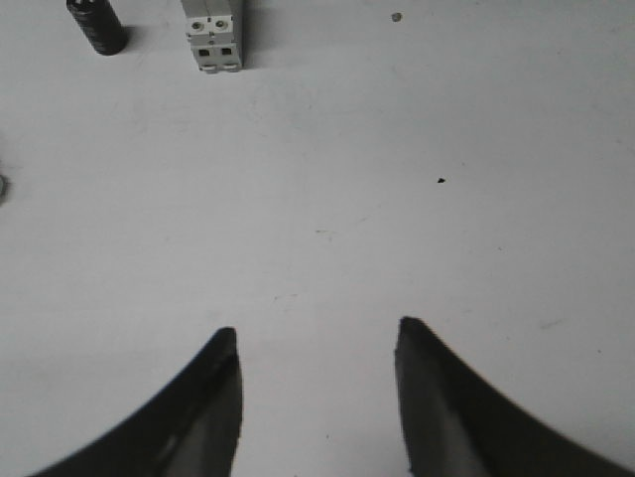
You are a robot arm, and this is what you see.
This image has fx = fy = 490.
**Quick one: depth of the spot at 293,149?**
The depth is 37.6 centimetres.

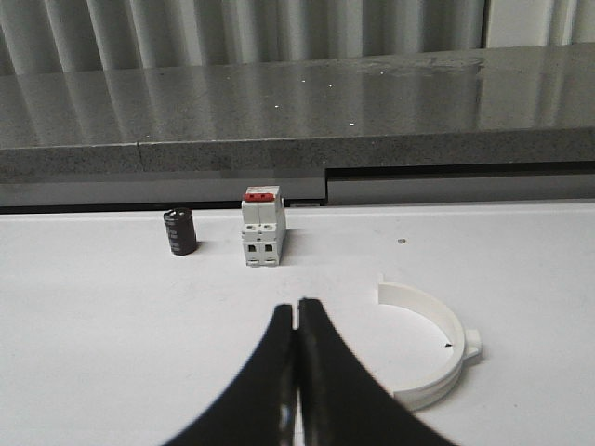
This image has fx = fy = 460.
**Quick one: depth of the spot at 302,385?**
The depth is 9.3 centimetres.

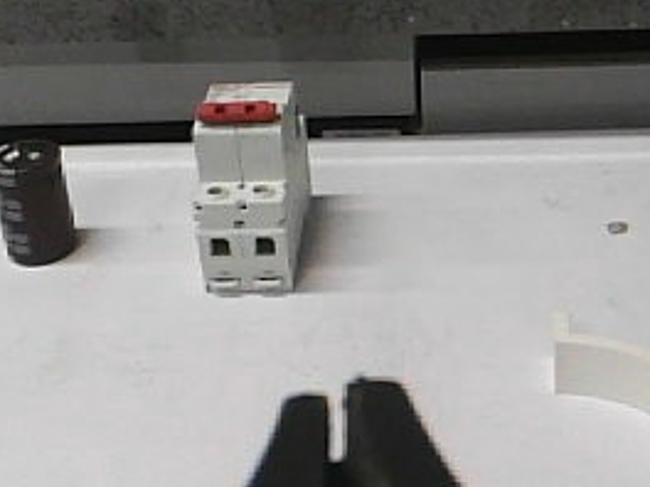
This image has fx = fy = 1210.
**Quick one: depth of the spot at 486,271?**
The depth is 48.7 centimetres.

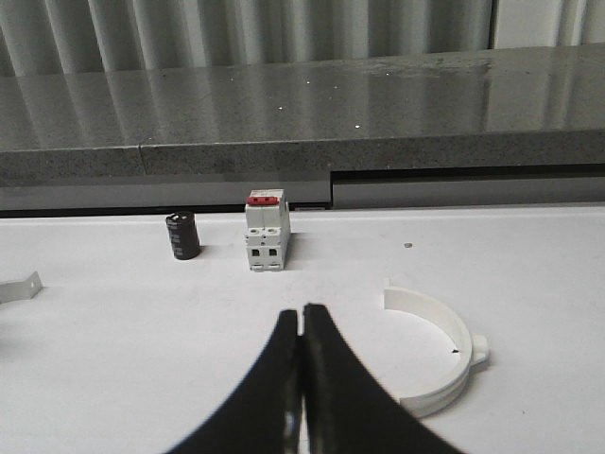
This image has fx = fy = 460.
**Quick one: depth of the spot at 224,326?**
The depth is 40.7 centimetres.

